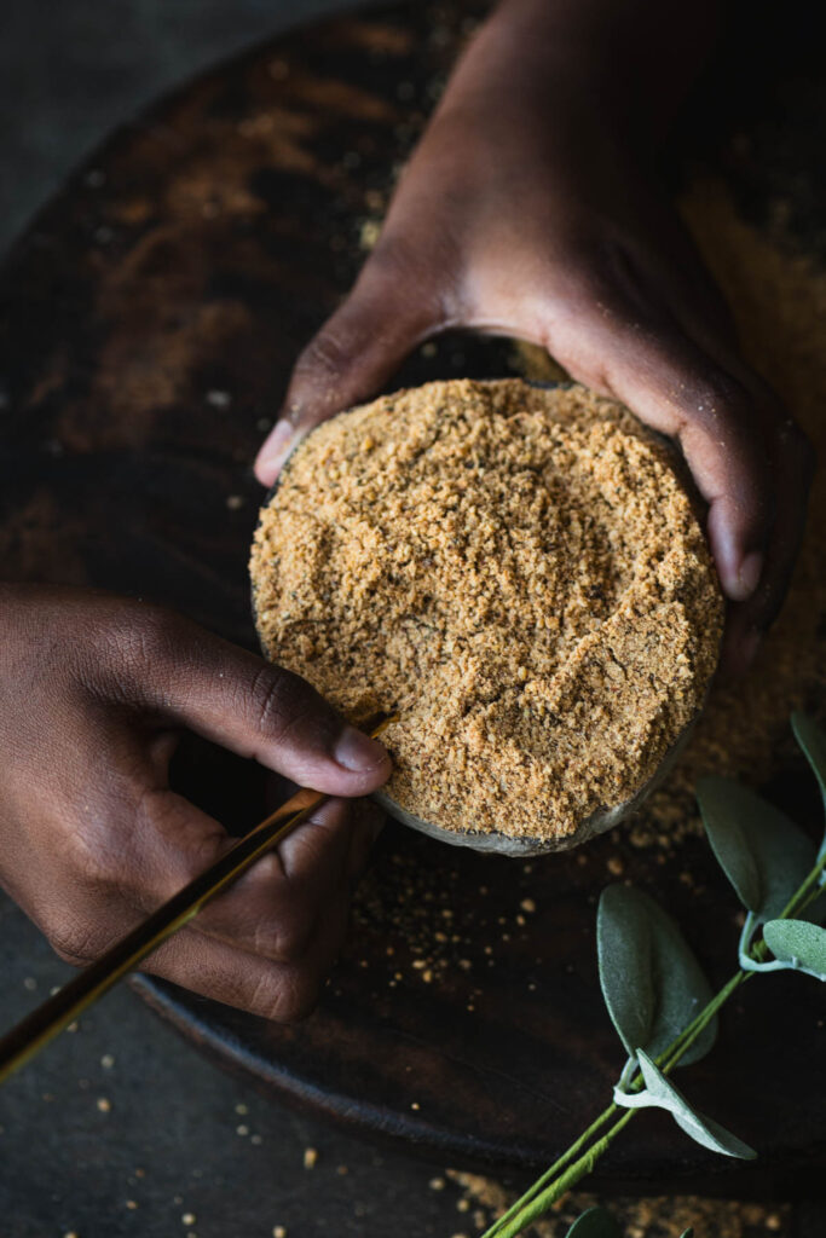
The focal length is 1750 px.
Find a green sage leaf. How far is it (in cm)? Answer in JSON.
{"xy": [650, 975], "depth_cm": 41.8}
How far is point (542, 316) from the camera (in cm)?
45.8
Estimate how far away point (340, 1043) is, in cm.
42.5
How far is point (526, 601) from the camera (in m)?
0.40
